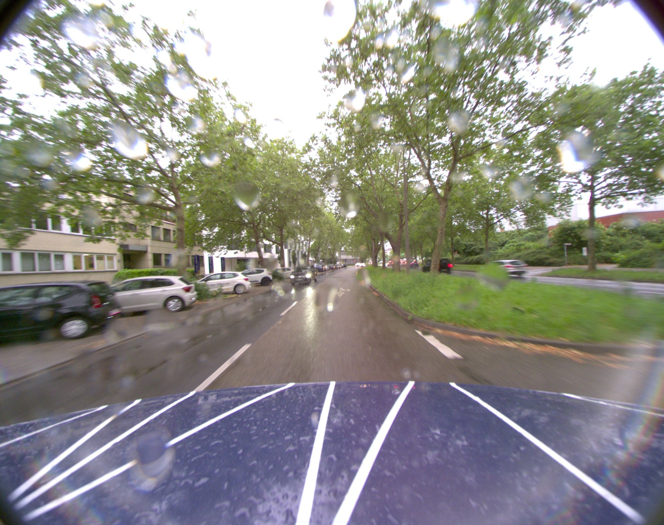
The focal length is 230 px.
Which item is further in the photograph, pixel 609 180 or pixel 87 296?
pixel 609 180

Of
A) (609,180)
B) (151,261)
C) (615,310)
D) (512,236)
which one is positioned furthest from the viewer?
(512,236)

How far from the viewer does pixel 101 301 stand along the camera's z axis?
644 centimetres

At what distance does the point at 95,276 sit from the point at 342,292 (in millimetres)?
20471

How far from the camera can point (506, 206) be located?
24.3m

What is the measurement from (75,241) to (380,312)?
76.5 ft

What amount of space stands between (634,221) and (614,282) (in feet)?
76.8

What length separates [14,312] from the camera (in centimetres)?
621

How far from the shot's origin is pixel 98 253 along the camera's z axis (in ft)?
62.9

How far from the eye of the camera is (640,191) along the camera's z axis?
48.7 ft

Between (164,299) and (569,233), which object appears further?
(569,233)

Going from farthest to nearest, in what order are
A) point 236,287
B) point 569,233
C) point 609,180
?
point 569,233 > point 609,180 > point 236,287

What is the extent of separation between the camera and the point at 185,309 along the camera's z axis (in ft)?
34.2

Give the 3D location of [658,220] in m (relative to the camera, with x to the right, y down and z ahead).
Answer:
(38.01, -5.16, 27.24)

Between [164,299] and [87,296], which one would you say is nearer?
[87,296]

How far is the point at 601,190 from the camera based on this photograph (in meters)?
17.2

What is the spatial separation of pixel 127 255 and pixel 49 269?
274 inches

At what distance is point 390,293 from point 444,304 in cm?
207

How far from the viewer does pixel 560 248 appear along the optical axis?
91.4 feet

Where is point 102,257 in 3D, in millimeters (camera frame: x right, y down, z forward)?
(-20535, -703, 20741)

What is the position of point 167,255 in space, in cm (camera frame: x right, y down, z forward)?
(-1851, -110, 2609)

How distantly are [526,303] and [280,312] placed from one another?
759cm

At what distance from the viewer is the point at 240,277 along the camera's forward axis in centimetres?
1457
